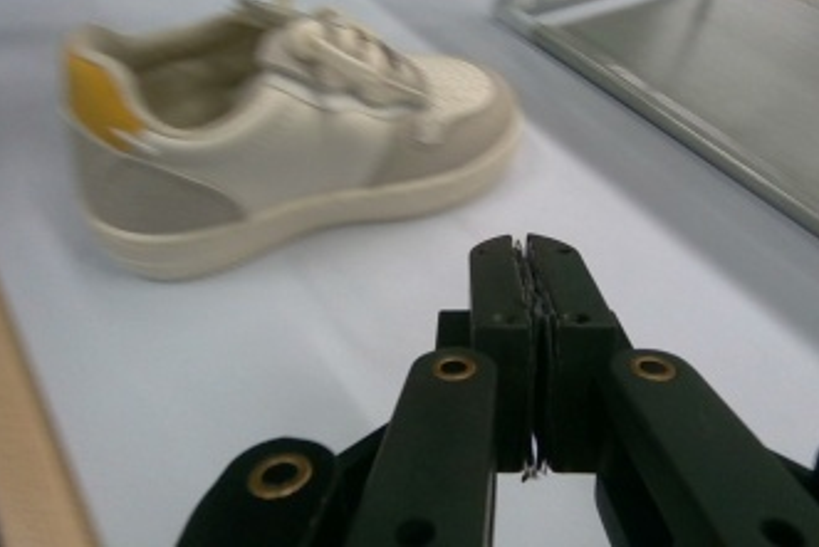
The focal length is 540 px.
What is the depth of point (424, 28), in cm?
31.1
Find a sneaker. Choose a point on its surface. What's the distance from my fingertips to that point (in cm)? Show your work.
Where the fingertips would meet: at (516, 291), depth ≈ 11.2 cm
Sneaker: at (265, 132), depth ≈ 15.1 cm
Forward = object depth - fingertip depth = 15.1 - 11.2 = 3.9 cm
Right of the fingertips ≈ -6.7 cm
Down from the fingertips ≈ -4.2 cm
Distance = √(forward² + right² + down²) = √(3.9² + (-6.7)² + (-4.2)²) = 8.8 cm
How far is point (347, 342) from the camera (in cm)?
17.5
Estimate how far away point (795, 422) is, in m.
0.176
